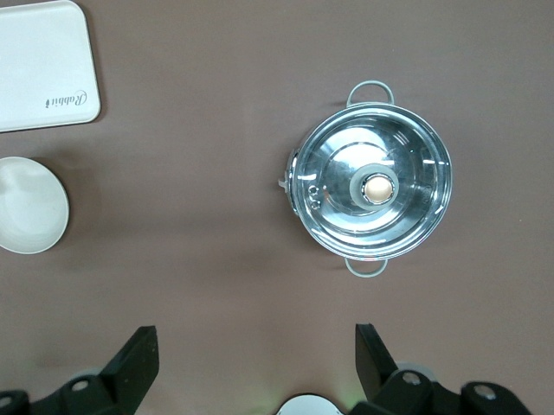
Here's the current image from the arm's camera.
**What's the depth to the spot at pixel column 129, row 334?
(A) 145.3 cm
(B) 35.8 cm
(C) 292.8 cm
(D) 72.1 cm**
D

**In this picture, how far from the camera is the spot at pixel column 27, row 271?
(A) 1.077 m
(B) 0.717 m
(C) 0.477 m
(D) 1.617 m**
B

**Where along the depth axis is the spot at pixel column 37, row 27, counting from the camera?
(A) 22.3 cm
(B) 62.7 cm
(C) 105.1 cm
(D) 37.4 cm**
B

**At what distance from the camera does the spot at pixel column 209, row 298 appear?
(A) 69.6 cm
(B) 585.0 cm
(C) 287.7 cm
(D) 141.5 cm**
A

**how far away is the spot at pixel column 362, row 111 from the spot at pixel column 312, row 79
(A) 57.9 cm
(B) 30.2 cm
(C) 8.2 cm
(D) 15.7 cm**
D

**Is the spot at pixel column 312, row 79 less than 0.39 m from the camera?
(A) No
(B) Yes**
A

